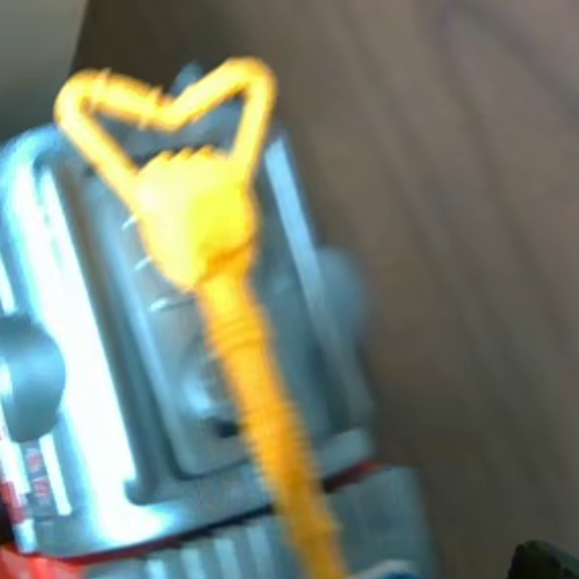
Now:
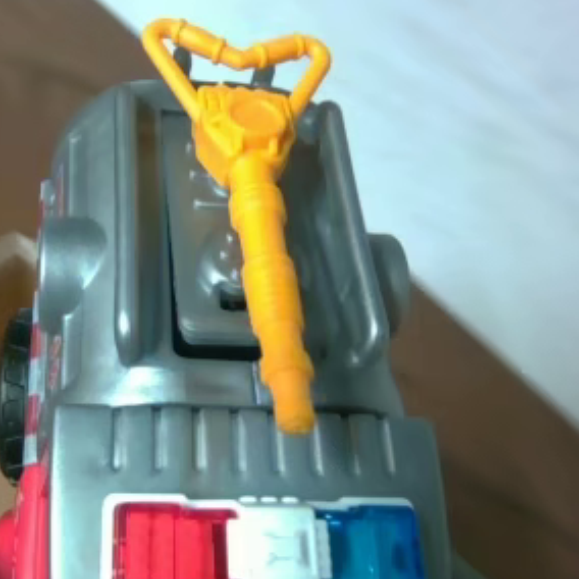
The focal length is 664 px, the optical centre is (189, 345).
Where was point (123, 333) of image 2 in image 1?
moved
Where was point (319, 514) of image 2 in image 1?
moved
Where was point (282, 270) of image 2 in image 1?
moved
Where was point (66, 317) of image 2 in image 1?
moved
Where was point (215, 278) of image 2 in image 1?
moved
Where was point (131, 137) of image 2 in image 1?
moved
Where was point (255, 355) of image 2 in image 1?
moved
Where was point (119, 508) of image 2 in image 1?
moved
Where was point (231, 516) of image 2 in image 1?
moved
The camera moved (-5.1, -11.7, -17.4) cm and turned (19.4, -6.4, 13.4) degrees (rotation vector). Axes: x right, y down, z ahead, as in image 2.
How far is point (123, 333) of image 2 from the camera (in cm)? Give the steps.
Match in image 1: it moved, so can't triangulate
Depth ≈ 6.6 cm
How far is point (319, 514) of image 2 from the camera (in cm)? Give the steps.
Match in image 1: it moved, so can't triangulate
Depth ≈ 6.2 cm
